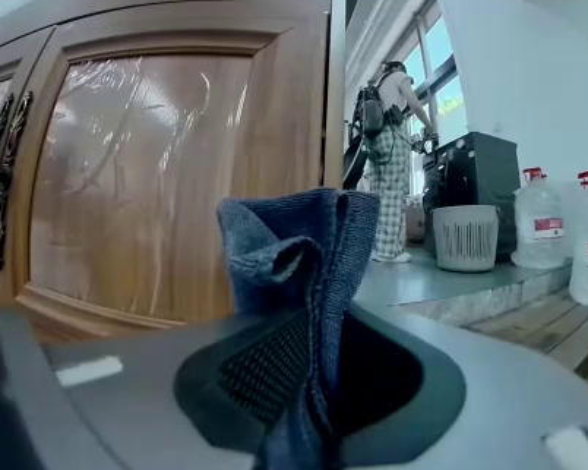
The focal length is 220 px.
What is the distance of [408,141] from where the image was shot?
3.901 ft

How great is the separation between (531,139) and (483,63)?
3.719ft

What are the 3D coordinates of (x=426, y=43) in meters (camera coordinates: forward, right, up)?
(2.617, 2.335, 3.443)

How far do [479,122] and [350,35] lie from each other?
4.819m

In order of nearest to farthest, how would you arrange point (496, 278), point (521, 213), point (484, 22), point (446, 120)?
point (496, 278)
point (521, 213)
point (484, 22)
point (446, 120)

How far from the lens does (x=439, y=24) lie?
7.179ft

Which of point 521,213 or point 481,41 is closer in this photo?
point 521,213

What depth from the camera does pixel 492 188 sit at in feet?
3.449

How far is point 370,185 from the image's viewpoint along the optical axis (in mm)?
1348

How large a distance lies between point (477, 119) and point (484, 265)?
2.019 metres

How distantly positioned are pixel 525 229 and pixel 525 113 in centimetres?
140.1

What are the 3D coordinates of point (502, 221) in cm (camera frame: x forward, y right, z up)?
(105.5, 132.8, 3.1)

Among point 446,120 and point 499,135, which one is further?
point 446,120

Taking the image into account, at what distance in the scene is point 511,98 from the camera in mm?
1238

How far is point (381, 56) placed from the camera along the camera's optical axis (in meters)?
4.075

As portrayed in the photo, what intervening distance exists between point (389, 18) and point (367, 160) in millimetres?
4648

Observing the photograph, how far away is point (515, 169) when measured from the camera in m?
1.047

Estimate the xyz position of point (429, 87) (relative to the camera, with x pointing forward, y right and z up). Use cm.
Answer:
(267.5, 218.8, 238.9)

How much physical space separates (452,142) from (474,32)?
195.3cm

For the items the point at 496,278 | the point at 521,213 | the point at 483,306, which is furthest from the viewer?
the point at 521,213

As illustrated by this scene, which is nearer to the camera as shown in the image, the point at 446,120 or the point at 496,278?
the point at 496,278

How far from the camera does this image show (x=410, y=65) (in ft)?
10.580

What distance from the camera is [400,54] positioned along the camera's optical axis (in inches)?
142.44
